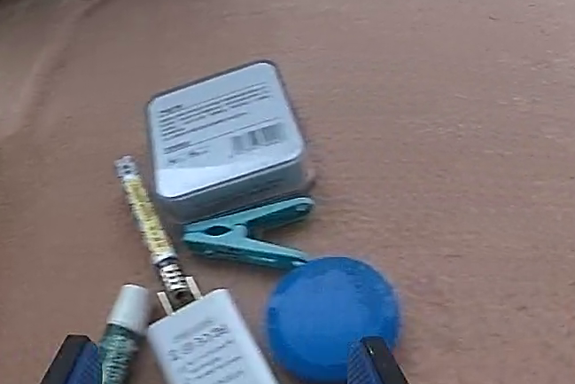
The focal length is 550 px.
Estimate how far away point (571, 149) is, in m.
0.215
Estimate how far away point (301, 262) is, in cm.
21.5
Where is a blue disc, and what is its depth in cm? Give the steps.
Location: (335, 301)
Edge pixels: (274, 358), (385, 279)
Apparent size = √((385 − 274)² + (358 − 279)²) = 136 px
Actual size ≈ 5.0 cm
Distance = focal length × actual size ÷ apparent size = 550 × 5.0 ÷ 136 = 20.2 cm
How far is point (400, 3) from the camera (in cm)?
29.8
